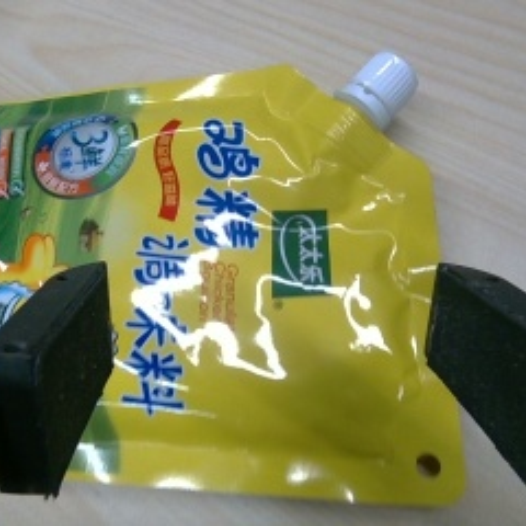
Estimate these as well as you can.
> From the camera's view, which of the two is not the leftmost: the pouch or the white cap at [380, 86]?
The white cap.
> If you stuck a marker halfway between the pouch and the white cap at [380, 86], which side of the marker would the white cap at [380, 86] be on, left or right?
Right.
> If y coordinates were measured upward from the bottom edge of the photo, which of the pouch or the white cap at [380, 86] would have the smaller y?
The pouch.
